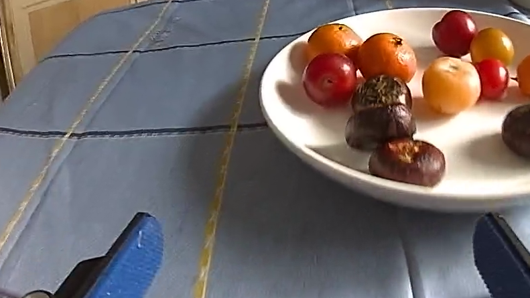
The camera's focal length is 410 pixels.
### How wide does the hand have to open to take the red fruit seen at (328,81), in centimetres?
3.7

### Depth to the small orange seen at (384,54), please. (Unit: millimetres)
289

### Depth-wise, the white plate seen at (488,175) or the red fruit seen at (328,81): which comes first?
white plate

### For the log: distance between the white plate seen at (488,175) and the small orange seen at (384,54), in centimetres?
11.4

